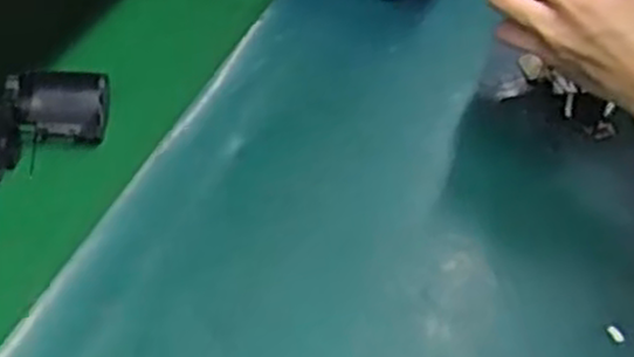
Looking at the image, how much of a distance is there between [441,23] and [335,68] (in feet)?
0.38

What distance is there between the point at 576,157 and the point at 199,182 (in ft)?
0.84

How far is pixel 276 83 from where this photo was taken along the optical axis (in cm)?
65.7

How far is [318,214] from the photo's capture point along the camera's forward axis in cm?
58.2

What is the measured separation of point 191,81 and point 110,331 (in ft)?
0.80

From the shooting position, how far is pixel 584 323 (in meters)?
0.52

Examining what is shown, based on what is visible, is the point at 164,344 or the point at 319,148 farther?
the point at 319,148

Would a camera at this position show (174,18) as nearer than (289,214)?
No

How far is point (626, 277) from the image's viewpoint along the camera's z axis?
1.799 feet

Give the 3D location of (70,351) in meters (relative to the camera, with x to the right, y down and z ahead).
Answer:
(-0.129, 0.091, 0.451)

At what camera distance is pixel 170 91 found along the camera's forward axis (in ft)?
2.12

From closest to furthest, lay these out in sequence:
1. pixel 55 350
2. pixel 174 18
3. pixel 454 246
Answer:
pixel 55 350 → pixel 454 246 → pixel 174 18

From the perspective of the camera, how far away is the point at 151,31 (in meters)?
0.71

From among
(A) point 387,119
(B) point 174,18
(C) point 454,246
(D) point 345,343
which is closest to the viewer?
(D) point 345,343

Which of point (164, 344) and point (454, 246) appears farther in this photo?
point (454, 246)

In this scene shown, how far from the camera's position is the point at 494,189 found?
61.0cm

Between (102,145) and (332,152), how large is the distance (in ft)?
0.54

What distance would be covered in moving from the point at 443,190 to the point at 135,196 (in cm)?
21.0

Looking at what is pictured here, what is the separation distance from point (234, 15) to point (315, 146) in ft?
0.53

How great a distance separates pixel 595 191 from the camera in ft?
1.99

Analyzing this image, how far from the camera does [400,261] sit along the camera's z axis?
1.838 ft

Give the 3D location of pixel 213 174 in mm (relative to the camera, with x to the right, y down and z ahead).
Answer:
(-70, -2, 583)

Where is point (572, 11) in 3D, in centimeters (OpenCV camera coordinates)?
(15.1, -10.0, 54.1)
